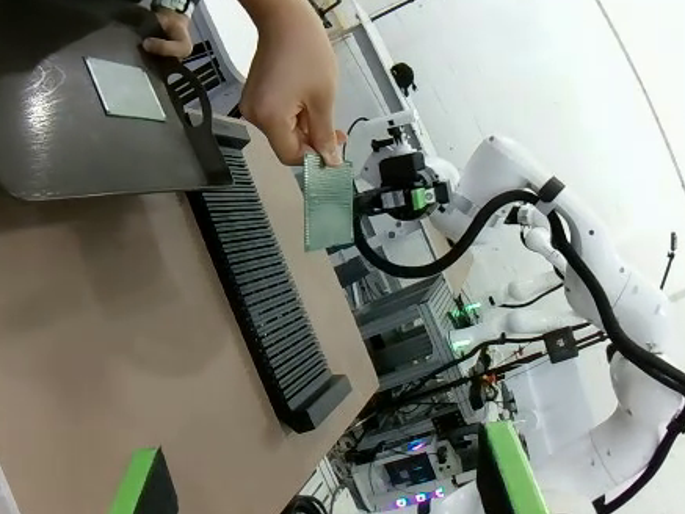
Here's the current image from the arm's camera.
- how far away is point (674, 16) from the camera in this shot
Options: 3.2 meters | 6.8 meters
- 3.2 meters
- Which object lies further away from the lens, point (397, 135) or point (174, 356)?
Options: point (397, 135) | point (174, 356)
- point (397, 135)
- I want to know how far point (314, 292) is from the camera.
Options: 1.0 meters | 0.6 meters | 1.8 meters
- 1.0 meters
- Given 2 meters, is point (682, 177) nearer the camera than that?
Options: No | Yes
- No
